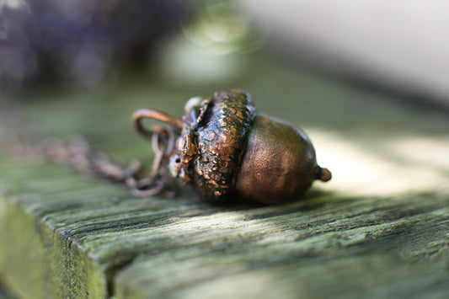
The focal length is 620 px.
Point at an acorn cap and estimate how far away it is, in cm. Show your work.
Pixel: (216, 142)
Opposite edges: (202, 197), (232, 89)
Span in pixels = √((232 - 202)² + (197 - 89)²) = 112 px
True span ≈ 1.5 cm
Distance from the camera = focal length × true span / span in pixels = 620 × 1.5 / 112 = 8.3 cm
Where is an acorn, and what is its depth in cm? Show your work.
Pixel: (238, 150)
Opposite edges: (134, 116), (328, 180)
Span in pixels = √((328 - 134)² + (180 - 116)²) = 204 px
True span ≈ 2.7 cm
Distance from the camera = focal length × true span / span in pixels = 620 × 2.7 / 204 = 8.2 cm
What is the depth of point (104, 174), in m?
0.103
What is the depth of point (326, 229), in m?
0.078
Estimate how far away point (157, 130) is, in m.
0.092
